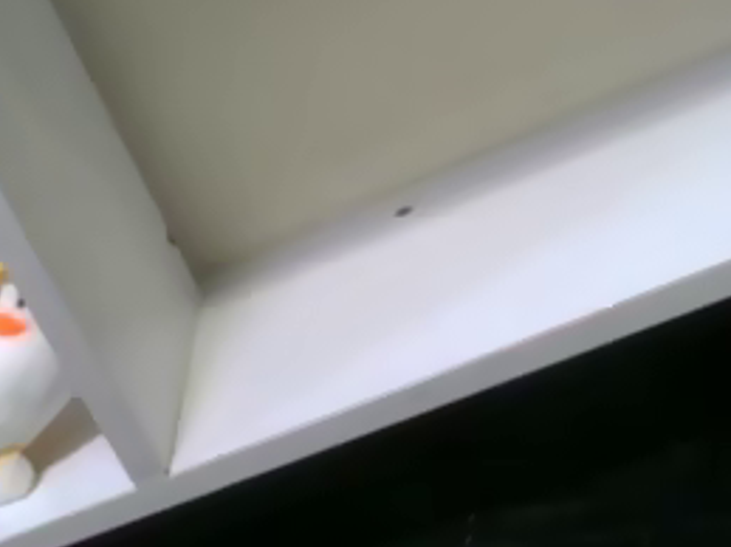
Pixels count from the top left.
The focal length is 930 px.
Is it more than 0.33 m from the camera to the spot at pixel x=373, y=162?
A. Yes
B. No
A. Yes
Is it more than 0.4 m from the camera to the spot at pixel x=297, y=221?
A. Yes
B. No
A. Yes
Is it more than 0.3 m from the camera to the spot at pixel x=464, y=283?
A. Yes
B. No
A. Yes
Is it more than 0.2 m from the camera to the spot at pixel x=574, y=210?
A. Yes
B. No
A. Yes
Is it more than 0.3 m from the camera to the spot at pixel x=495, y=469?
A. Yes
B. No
A. Yes
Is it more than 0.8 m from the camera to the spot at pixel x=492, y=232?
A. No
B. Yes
A. No
